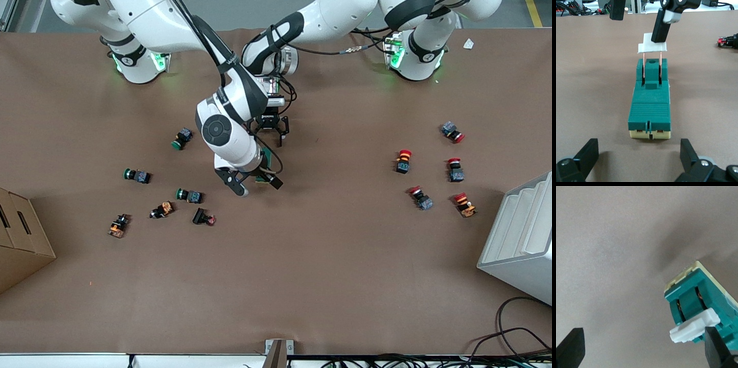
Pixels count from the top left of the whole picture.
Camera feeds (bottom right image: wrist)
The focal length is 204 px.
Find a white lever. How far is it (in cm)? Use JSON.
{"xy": [694, 326], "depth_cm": 15.9}
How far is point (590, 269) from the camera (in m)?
0.222
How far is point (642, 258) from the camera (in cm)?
20.8
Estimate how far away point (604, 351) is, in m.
0.264
